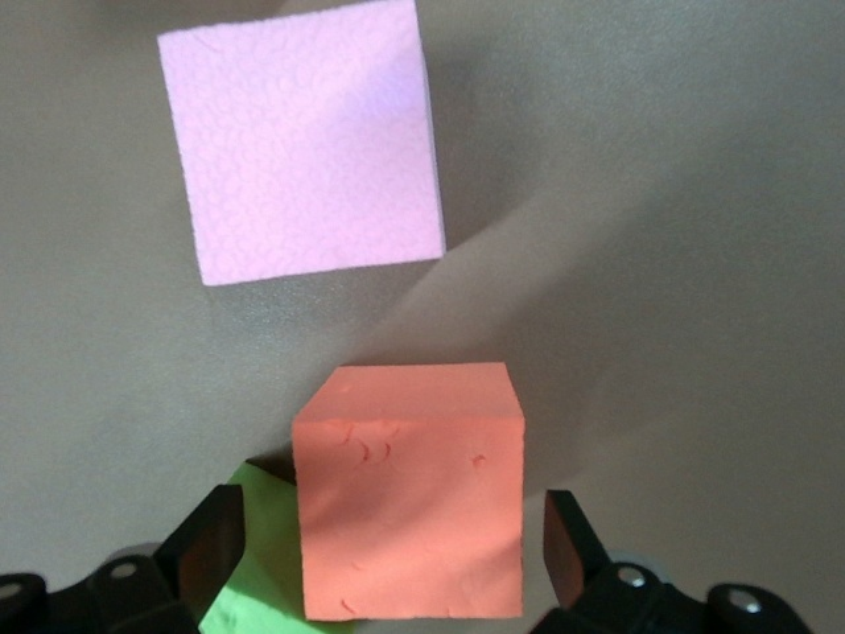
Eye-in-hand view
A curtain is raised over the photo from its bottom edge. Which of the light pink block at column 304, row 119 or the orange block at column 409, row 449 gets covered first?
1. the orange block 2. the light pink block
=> 1. the orange block
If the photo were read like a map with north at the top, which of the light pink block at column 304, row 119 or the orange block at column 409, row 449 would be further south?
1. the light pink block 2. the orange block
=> 2. the orange block
